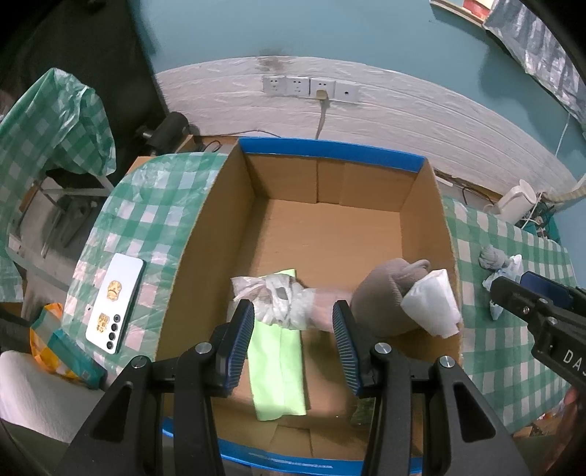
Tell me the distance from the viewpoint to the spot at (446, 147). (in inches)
26.4
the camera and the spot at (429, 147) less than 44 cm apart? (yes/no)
no
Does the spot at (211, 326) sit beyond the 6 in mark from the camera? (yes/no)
yes
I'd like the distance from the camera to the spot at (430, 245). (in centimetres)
19.9
